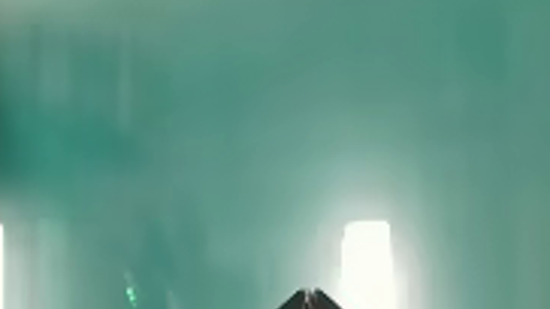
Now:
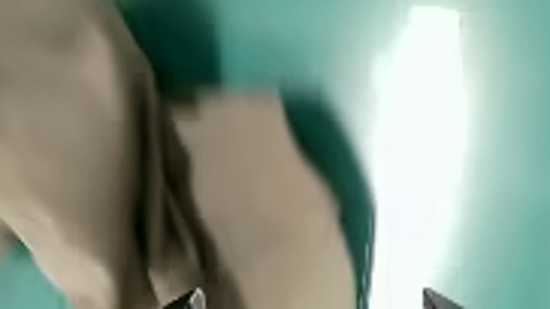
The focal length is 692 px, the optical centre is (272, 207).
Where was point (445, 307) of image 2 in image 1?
on the gripper
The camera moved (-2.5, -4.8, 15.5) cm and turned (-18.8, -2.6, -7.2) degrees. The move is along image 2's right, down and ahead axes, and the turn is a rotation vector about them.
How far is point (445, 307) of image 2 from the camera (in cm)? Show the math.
In image 1: it moves with the camera, so can't triangulate
Estimated depth ≈ 15.3 cm
